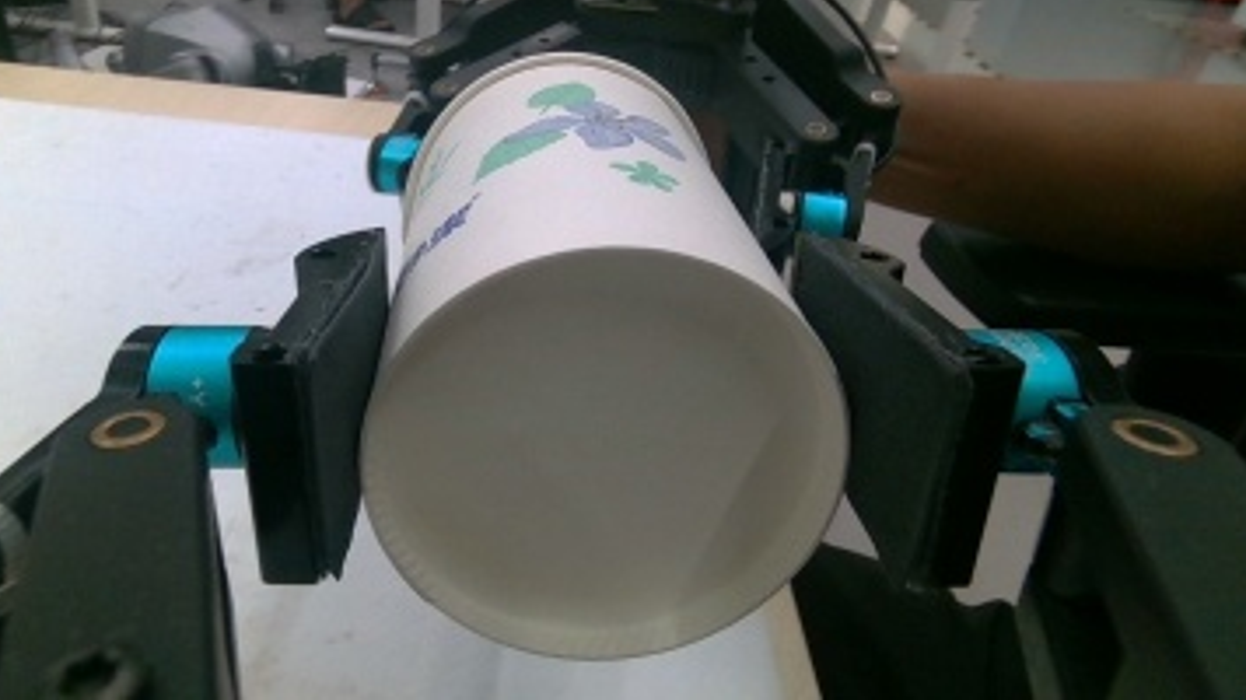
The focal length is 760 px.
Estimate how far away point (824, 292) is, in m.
0.095
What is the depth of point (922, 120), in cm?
30.5
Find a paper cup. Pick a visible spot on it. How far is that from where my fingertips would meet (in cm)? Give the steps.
Where the fingertips would meet: at (586, 330), depth ≈ 11.4 cm
Paper cup: at (607, 439), depth ≈ 8.2 cm
Forward = object depth - fingertip depth = 8.2 - 11.4 = -3.2 cm
Right of the fingertips ≈ 0.0 cm
Down from the fingertips ≈ 1.0 cm
Distance = √(forward² + right² + down²) = √((-3.2)² + 0.0² + 1.0²) = 3.4 cm
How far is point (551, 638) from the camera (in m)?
0.088
